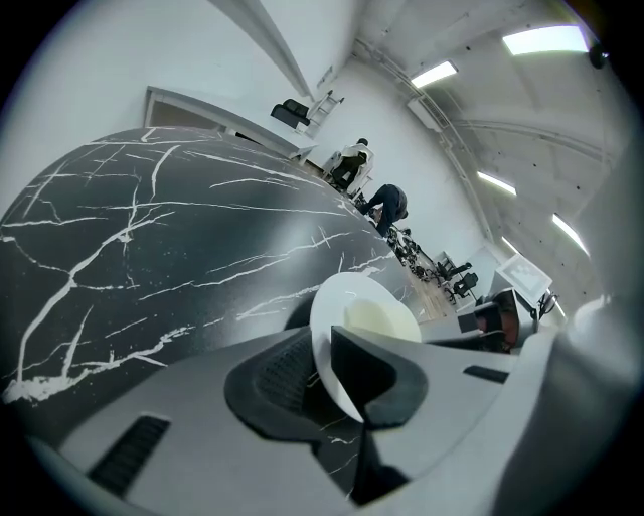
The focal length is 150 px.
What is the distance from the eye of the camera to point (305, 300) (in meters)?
0.158

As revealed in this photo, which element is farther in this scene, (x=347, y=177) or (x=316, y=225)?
(x=347, y=177)

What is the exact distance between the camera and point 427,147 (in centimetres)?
309.0

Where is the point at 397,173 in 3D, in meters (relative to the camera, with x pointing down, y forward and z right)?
(-2.233, 3.630, 2.131)

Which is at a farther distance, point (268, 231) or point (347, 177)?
point (347, 177)

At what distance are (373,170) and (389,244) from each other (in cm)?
219.0

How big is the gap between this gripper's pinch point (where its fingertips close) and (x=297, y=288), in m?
0.064

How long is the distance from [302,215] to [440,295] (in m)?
4.794

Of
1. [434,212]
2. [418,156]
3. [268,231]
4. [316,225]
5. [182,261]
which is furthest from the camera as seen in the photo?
[434,212]

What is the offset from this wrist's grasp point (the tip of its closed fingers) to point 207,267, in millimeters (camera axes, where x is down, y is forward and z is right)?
(-42, 7, -108)

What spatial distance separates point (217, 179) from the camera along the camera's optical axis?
0.643ft

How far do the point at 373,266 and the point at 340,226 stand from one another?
0.117m

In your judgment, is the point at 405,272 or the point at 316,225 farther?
the point at 405,272

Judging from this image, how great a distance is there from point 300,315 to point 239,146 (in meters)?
0.435

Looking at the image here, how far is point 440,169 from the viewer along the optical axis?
336.5 cm

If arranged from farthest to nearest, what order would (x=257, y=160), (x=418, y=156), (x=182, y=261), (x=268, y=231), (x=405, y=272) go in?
(x=418, y=156) → (x=405, y=272) → (x=257, y=160) → (x=268, y=231) → (x=182, y=261)

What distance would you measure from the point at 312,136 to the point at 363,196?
210.5cm

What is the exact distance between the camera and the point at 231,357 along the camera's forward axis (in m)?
0.060

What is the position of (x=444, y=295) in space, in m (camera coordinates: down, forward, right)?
(1.270, 3.876, 3.844)

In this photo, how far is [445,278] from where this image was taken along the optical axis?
3.685m

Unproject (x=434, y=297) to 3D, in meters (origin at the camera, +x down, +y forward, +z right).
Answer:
(0.984, 2.945, 2.607)

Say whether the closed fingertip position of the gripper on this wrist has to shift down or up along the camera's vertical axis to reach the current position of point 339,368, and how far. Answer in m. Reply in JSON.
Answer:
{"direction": "down", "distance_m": 0.028}

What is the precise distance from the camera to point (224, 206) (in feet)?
0.569

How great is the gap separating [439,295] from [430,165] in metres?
3.611

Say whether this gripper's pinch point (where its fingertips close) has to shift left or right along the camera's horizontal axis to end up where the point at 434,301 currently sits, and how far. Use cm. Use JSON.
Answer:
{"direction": "right", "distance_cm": 244.4}

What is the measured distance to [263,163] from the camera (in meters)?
0.329

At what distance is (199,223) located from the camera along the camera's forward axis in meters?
0.137
